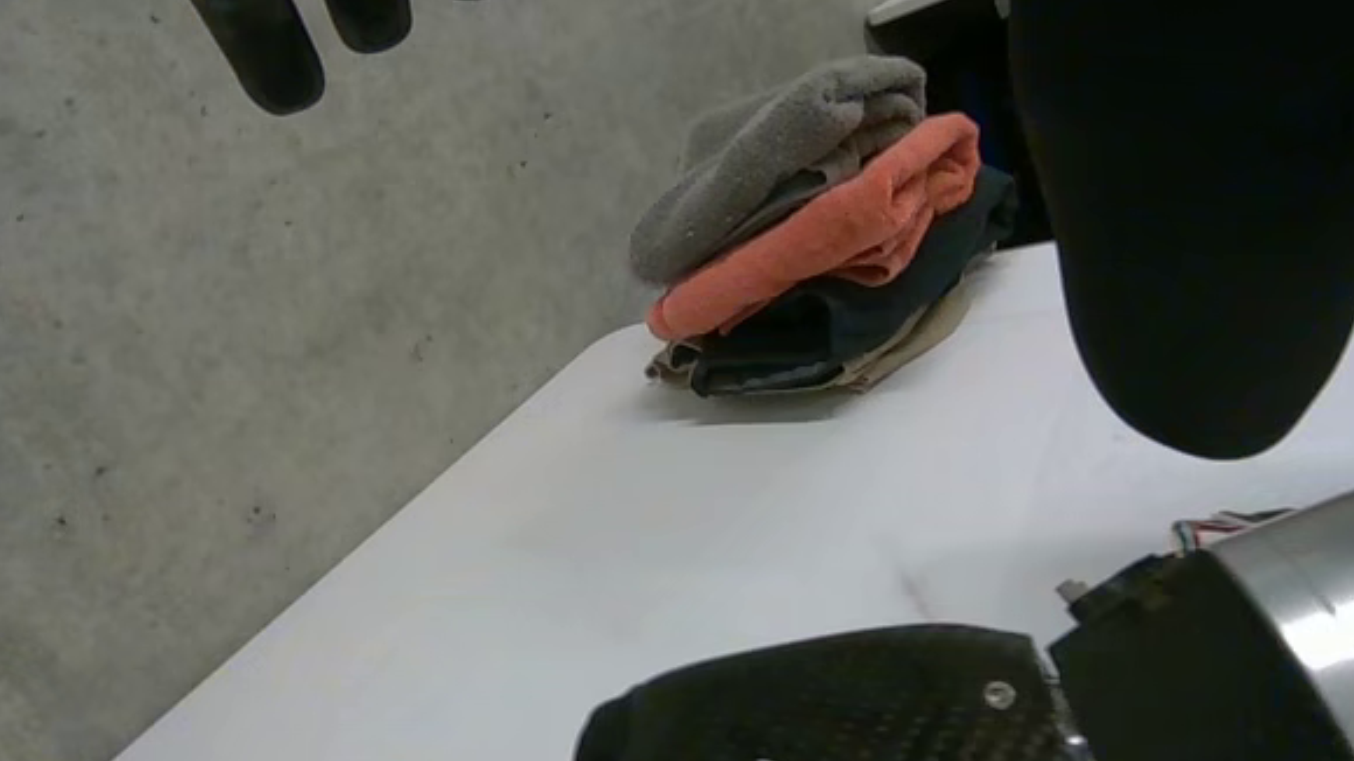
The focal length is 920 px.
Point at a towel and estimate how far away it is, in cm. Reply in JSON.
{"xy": [860, 232], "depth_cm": 55.7}
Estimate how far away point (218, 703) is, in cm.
61.4
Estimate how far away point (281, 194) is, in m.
0.764
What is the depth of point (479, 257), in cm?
92.1
